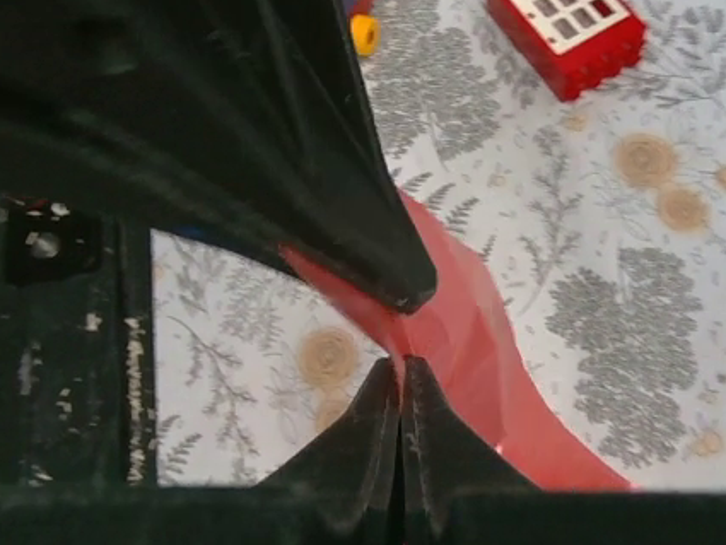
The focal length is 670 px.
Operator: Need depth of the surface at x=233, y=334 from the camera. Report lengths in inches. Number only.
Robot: 17.3
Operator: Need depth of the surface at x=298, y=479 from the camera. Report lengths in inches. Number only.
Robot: 3.2
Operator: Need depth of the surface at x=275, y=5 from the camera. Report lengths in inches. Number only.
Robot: 5.6
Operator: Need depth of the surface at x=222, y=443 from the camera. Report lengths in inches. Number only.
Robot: 16.4
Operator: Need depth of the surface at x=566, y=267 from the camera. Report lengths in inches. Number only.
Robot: 16.0
